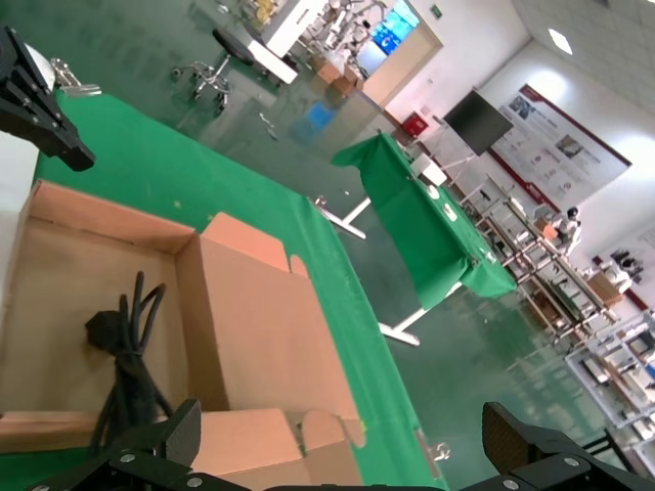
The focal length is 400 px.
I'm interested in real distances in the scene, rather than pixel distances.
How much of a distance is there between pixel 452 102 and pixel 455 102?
53 mm

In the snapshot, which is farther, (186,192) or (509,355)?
(509,355)

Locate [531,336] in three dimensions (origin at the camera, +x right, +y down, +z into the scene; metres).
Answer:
(2.137, 0.940, 4.209)

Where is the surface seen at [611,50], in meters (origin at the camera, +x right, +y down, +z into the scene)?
(3.534, -2.464, 4.965)

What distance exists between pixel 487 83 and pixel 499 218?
2.46 m

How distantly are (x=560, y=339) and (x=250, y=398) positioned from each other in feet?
16.04

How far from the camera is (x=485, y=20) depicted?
6.00 meters

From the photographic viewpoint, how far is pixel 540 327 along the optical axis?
15.418ft

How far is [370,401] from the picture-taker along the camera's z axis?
24.15 inches

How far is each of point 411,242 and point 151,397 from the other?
1820 mm

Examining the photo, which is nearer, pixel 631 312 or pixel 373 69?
pixel 631 312

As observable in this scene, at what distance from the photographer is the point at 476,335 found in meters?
3.15

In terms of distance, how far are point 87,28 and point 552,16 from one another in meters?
5.68

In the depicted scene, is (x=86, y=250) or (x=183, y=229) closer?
(x=86, y=250)

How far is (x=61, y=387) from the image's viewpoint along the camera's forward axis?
1.099ft

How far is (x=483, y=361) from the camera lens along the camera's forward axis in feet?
9.49

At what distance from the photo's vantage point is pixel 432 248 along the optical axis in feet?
6.31

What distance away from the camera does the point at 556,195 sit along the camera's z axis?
5472mm

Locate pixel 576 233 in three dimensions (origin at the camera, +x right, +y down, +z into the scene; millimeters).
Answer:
(3023, -164, 4860)

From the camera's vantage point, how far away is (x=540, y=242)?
492.6 cm

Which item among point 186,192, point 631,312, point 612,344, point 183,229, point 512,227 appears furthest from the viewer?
point 512,227

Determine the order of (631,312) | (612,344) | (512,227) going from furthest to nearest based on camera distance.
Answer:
(512,227) > (631,312) > (612,344)

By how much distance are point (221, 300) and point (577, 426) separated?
12.544 ft
